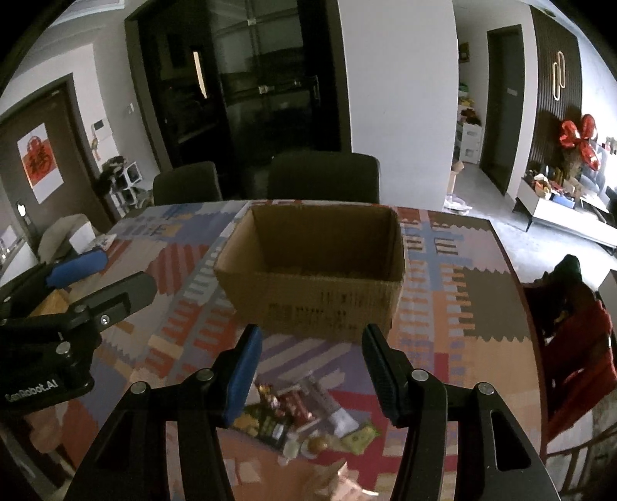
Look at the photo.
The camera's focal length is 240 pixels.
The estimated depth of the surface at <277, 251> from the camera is 0.43 metres.
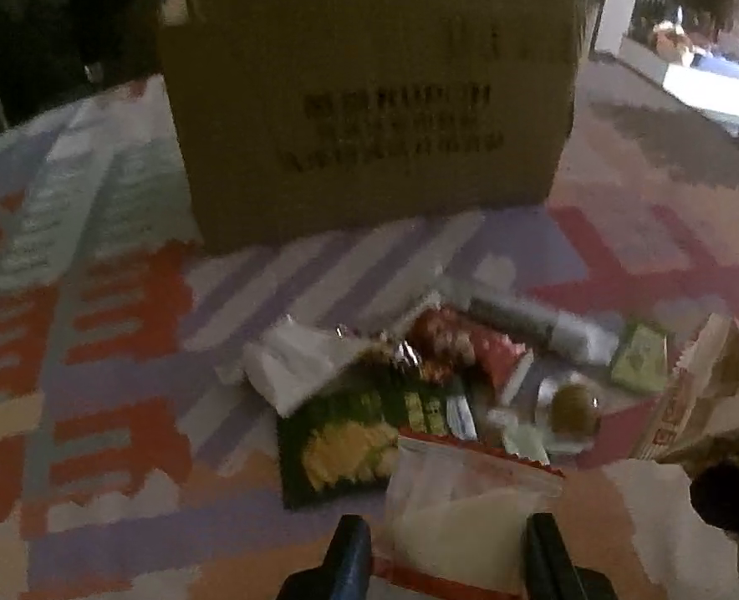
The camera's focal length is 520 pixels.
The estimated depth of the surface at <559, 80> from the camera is 0.27 metres.
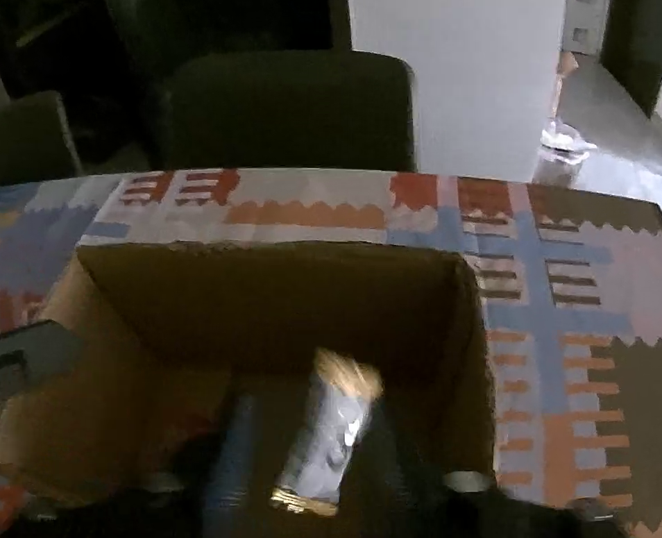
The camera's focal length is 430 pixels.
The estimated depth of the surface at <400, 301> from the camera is 0.23 metres.
